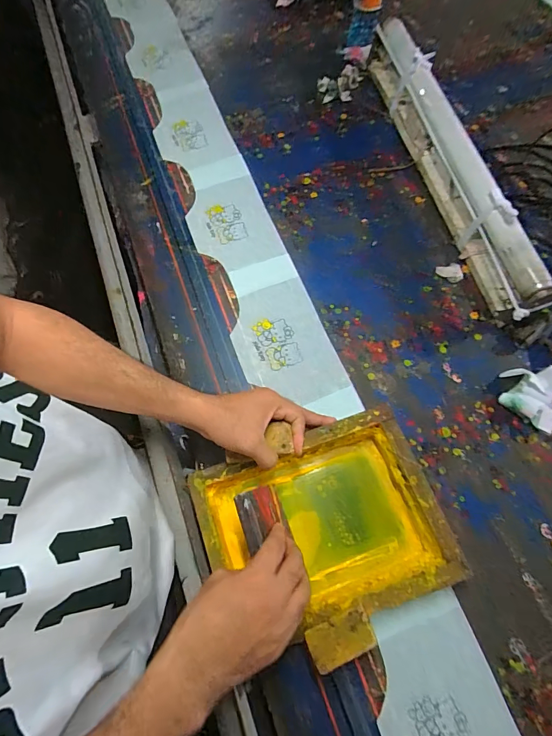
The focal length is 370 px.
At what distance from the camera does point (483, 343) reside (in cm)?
56.2

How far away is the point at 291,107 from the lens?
0.75m

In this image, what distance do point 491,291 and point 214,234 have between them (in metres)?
0.44

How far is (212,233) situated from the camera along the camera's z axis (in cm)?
62.4

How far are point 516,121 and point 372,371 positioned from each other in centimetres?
61.8

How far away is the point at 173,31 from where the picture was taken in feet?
2.81

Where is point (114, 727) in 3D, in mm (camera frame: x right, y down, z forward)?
(-120, 265, 266)

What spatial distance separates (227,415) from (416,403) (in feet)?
0.90

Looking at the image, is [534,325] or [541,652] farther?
[534,325]

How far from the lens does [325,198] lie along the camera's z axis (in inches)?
25.94

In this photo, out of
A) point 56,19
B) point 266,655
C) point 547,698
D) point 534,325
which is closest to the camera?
point 266,655

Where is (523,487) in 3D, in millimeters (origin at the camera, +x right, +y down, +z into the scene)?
(312, 152, 491)

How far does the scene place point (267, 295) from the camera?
58.2 centimetres

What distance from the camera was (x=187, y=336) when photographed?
56.3cm

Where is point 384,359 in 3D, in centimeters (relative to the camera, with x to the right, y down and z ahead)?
(15.5, -1.3, 54.9)

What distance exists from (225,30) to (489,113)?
0.59m

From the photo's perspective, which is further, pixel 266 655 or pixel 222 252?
pixel 222 252

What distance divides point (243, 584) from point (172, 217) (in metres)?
0.58

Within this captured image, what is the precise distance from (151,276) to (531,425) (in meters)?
0.60

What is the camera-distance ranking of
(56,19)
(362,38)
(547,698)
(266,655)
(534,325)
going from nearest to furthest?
(266,655) < (547,698) < (534,325) < (362,38) < (56,19)

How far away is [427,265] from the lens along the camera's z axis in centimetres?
60.7

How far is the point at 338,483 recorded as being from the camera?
19.23 inches

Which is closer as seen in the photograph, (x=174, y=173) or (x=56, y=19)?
(x=174, y=173)
